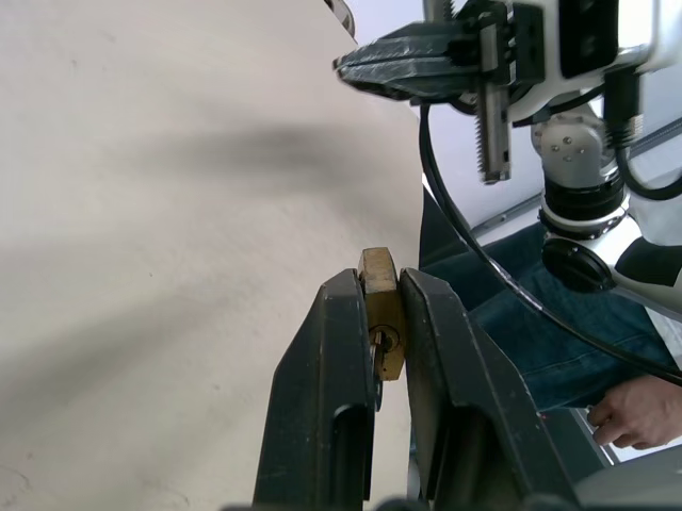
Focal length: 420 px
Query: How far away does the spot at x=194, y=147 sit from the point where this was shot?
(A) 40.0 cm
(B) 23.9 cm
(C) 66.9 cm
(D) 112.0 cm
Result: B
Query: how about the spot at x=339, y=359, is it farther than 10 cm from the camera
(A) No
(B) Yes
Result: A
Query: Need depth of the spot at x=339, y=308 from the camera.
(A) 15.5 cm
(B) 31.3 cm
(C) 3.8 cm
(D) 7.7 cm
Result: D
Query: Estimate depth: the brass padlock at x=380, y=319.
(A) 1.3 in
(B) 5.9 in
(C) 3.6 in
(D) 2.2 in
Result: C
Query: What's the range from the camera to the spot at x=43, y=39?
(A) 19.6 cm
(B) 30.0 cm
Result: A
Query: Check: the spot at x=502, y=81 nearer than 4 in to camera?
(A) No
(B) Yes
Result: A
